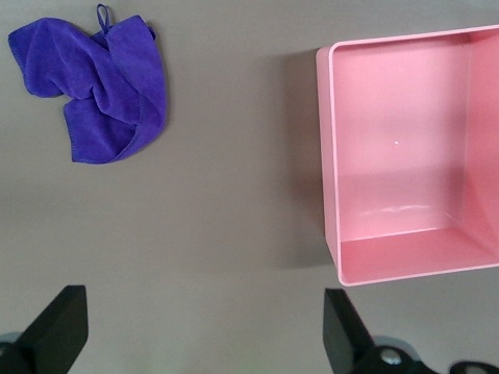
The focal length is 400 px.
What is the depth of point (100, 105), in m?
0.53
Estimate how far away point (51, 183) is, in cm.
58.8
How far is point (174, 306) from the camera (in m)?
0.65
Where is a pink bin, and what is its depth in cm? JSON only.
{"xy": [422, 111], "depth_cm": 58.3}
